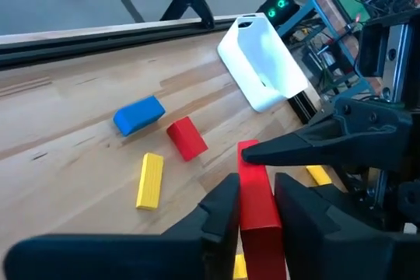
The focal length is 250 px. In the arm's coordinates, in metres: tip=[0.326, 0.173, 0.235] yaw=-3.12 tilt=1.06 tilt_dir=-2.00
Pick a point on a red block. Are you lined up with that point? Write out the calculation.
Red block: pixel (257, 214)
Where the gripper would land if lowered vertically: (256, 187)
Offset right in the image ≈ -0.006 m
Offset up in the image ≈ -0.014 m
Image right, in the arm's axes = (cos(yaw), sin(yaw)) = (cos(-3.12), sin(-3.12)) = (-1.000, -0.022)
Image up, in the arm's axes = (-sin(yaw), cos(yaw)) = (0.022, -1.000)
Move = offset right × image right + offset up × image up = -0.006 × (-1.000, -0.022) + (-0.014) × (0.022, -1.000) = (0.006, 0.014) m
New position = tip + move = (0.326, 0.173) + (0.006, 0.014) = (0.332, 0.187) m
Length of the move = √(0.006² + 0.014²) = 0.015 m
Lined up (within 0.02 m)? 0.015 < 0.02, so yes
